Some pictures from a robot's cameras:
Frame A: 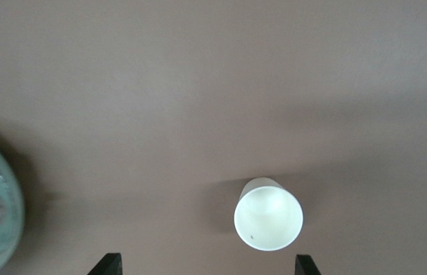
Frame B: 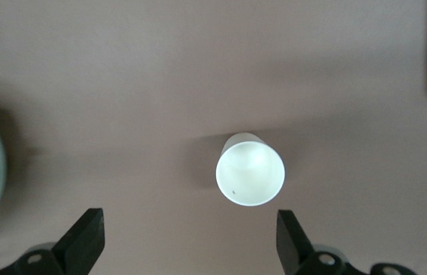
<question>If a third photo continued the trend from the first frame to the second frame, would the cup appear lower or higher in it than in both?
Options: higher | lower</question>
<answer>higher</answer>
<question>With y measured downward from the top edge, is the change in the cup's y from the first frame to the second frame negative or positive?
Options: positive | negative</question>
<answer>negative</answer>
